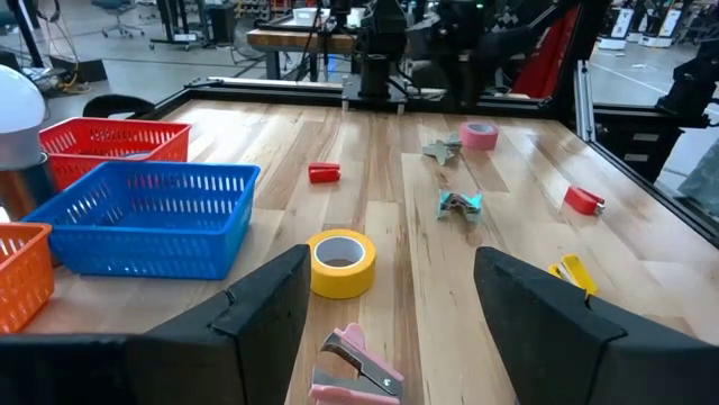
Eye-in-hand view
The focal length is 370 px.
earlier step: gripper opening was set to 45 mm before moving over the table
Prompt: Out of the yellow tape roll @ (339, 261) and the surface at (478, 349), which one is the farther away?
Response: The yellow tape roll @ (339, 261).

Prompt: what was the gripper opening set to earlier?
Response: the gripper opening was set to 45 mm.

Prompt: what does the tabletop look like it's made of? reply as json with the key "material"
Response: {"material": "wood"}

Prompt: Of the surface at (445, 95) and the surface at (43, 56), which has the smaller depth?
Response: The surface at (445, 95).

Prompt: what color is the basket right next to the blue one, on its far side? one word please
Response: red

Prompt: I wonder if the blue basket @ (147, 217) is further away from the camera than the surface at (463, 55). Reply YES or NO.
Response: NO.

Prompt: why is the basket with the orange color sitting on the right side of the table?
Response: it's on the left side

